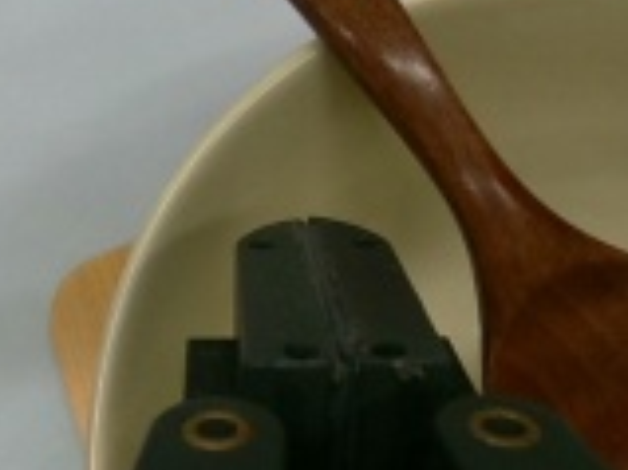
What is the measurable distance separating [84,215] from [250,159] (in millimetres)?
80

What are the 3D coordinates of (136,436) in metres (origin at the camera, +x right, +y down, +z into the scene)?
(-0.021, 0.024, 0.101)

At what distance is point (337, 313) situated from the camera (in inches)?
3.41

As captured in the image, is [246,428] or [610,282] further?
[610,282]

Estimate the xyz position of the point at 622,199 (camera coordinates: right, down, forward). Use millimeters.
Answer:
(50, -6, 145)

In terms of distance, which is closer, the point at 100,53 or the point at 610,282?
the point at 610,282

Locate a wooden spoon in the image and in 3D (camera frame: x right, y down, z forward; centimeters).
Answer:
(503,231), at (2.5, -0.1, 11.8)

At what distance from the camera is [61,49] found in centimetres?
20.0

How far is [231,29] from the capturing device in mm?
198

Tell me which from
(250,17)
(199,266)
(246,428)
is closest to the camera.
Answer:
(246,428)

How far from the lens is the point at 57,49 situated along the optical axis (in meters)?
0.200

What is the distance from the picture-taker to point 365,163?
4.98 inches

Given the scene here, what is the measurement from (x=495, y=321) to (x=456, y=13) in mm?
43

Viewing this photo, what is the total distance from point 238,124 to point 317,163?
1.3 cm

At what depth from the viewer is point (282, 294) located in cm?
8.9

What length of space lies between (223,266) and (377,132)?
35mm

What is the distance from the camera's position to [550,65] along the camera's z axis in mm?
126

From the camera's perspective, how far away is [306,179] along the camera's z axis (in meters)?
0.120
